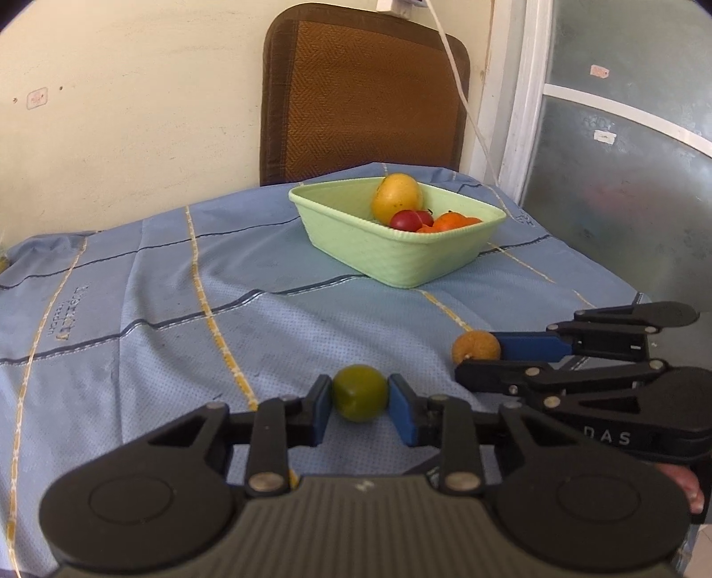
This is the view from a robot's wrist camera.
> Point to a pale green plastic basket, then give the depth in centimeters.
392,262, 24.4 cm
> quick q: the surface at 295,282 under 10 cm from the cam?
No
> Check if the blue cloth-covered bench seen at 134,311 is closer to camera than the surface at 479,194.
Yes
> I want to know how far the green fruit seen at 359,398 is from the camera.
13.8 cm
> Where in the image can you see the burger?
Not in frame
